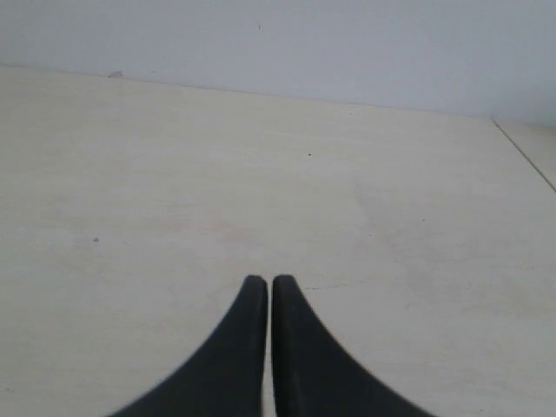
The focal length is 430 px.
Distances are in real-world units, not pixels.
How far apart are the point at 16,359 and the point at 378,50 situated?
0.56 m

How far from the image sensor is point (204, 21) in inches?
23.71

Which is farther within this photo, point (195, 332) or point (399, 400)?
point (195, 332)

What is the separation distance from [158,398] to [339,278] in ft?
1.00

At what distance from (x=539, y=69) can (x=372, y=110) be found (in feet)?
0.81

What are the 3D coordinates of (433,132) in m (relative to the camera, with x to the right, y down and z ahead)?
(0.227, -0.084, 0.622)

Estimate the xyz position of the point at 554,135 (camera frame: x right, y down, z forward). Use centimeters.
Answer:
(42.6, -8.3, 66.2)

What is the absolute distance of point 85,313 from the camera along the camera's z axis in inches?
11.87

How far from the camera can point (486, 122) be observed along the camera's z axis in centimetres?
67.3

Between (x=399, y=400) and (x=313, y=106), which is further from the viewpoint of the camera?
(x=313, y=106)

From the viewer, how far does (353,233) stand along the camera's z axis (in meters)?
0.41

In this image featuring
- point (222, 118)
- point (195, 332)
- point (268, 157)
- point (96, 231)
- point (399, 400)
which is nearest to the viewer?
point (399, 400)

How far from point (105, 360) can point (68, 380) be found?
0.074ft

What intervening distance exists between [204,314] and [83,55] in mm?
495

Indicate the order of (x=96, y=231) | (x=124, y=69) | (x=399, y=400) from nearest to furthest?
(x=399, y=400) < (x=96, y=231) < (x=124, y=69)

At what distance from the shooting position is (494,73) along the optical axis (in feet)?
2.10

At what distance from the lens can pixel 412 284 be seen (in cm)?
35.9

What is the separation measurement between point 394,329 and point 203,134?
1.084 feet

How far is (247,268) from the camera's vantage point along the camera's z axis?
0.35 metres

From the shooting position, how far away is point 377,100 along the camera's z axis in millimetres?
668

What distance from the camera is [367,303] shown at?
33.7cm

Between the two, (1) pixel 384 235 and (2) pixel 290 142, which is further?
(2) pixel 290 142

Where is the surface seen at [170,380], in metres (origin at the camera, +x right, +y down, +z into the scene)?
(-0.017, 0.030, 0.068)
